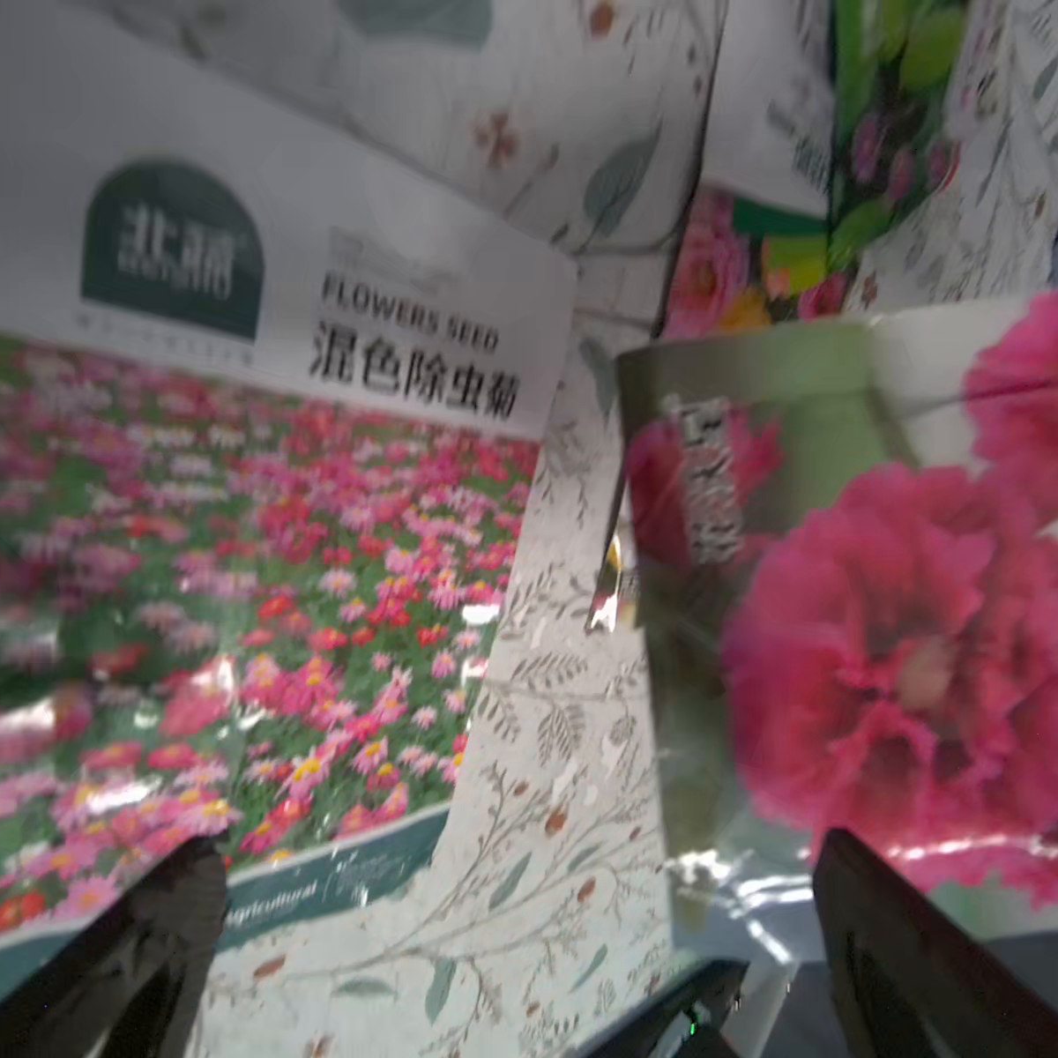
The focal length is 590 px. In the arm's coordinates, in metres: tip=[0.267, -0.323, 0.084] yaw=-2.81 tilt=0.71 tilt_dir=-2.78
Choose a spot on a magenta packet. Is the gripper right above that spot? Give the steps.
Magenta packet: pixel (943, 595)
Going straight down, the gripper lands at: (329, 663)
Error right in the image ~ 0.072 m
Error up in the image ~ 0.033 m
Image right, in the arm's axes = (cos(yaw), sin(yaw)) = (cos(-2.81), sin(-2.81)) = (-0.946, -0.326)
Image up, in the arm's axes = (-sin(yaw), cos(yaw)) = (0.326, -0.946)
Move = error right * image right + error up * image up = 0.072 * (-0.946, -0.326) + 0.033 * (0.326, -0.946) = (-0.057, -0.055) m
Target = tip + move = (0.267, -0.323) + (-0.057, -0.055) = (0.210, -0.378) m
Length of the move = sqrt((-0.057)**2 + (-0.055)**2) = 0.079 m
Lined up (within 0.02 m)? 0.079 >= 0.02, so no
